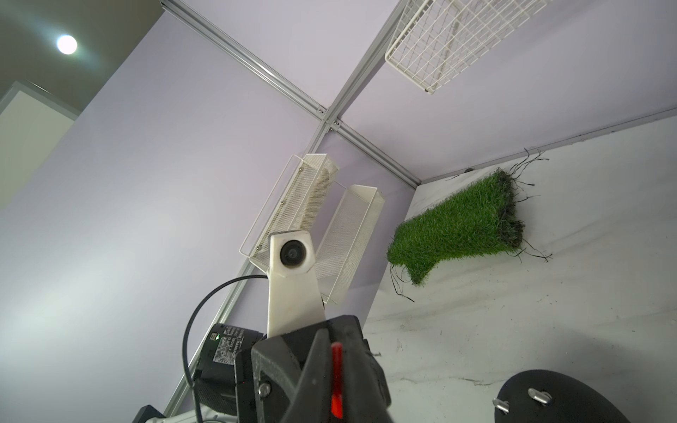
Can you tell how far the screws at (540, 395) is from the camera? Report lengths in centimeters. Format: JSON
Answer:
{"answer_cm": 22.9}
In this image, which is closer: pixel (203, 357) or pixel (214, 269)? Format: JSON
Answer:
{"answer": "pixel (203, 357)"}
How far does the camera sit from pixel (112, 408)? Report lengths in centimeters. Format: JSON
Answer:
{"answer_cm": 58.6}
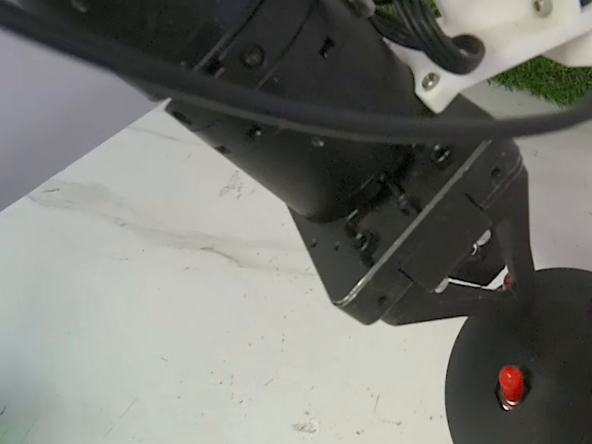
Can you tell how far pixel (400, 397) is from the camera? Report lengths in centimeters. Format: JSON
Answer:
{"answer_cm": 35.5}
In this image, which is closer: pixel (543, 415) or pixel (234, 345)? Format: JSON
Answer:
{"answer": "pixel (543, 415)"}
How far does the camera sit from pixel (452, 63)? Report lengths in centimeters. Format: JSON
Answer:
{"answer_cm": 15.4}
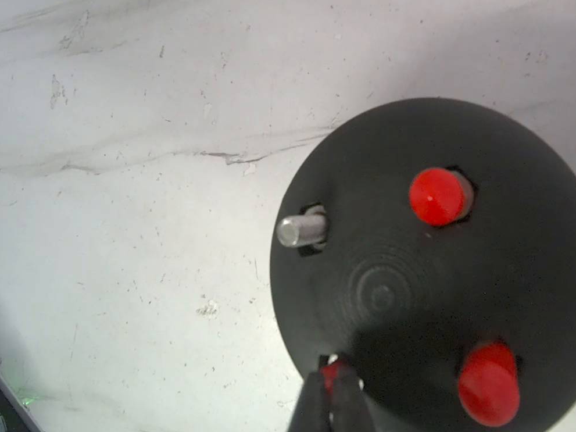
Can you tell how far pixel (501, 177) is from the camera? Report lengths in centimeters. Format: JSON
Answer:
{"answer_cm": 9.8}
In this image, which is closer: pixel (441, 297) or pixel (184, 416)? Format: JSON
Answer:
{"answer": "pixel (441, 297)"}
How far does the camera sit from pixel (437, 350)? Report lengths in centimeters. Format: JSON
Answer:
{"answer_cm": 9.7}
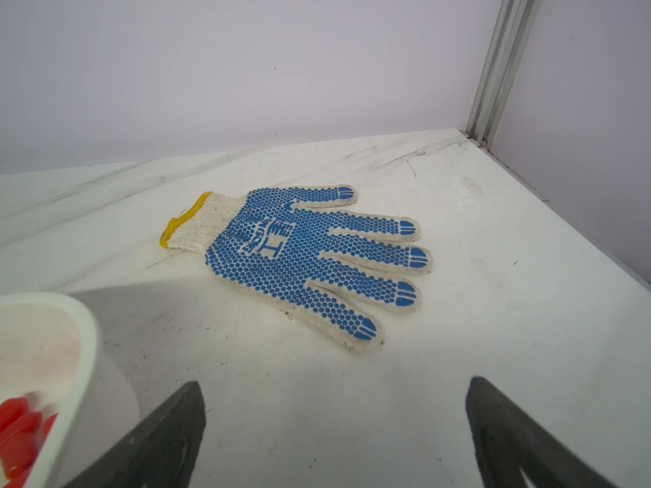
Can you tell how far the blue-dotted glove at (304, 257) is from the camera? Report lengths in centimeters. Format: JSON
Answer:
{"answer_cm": 22.3}
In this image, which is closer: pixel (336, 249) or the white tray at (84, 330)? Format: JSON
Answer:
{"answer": "white tray at (84, 330)"}
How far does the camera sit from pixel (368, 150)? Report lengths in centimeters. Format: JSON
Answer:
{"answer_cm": 36.2}
